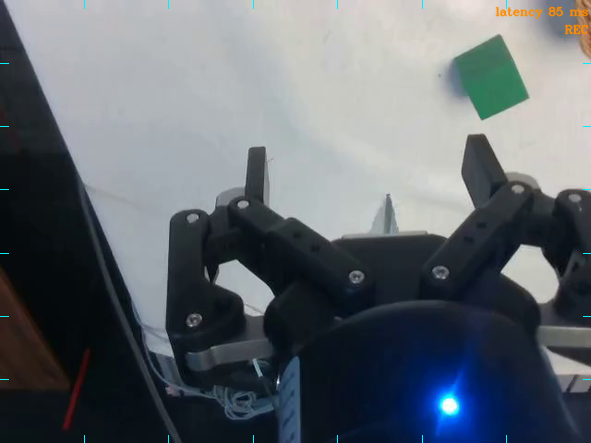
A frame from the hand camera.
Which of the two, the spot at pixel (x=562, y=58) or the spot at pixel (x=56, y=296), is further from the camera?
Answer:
the spot at pixel (x=56, y=296)
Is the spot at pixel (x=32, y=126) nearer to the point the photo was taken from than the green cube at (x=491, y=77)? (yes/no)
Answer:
no
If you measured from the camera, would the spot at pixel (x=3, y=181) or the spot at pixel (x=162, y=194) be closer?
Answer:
the spot at pixel (x=162, y=194)
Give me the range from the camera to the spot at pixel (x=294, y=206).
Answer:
71.9 centimeters
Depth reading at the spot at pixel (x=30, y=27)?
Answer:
55.6 centimeters
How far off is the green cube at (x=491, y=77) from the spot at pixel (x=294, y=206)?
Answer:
28.7 centimeters
